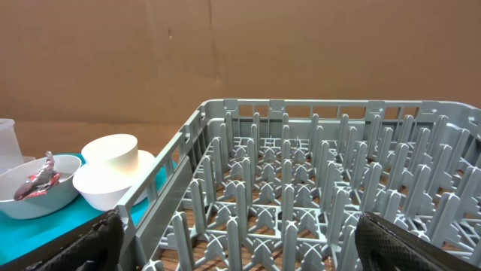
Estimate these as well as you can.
Input: Which way and how far, on each of its three axes, should the hand travel to reach the teal tray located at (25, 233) in millimeters? Roughly is fine. Use a full sentence.
Output: My fingers reach the teal tray once I move 290 mm left, 188 mm down and 170 mm forward.
Input: how far is the grey rack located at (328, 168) away from the gripper tips
(Unit: millimeters) Roughly is fine. Tell me briefly.
Output: Distance from the fingertips to the grey rack: 252 mm.
Input: The bowl located at (40, 205) within 180 mm of the fingers' ends? (yes/no)
Output: No.
